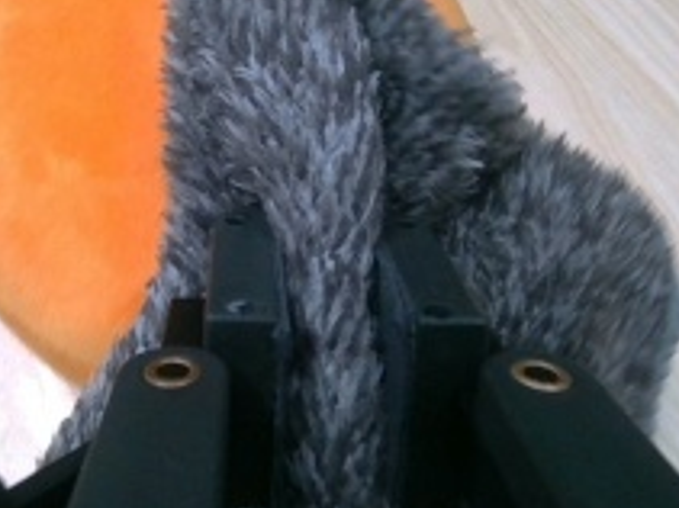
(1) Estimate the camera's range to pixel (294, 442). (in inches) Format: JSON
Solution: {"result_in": 3.1}
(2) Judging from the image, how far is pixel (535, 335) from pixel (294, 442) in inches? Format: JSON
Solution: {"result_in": 1.4}
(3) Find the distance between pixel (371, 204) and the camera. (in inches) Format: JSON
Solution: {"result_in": 3.5}
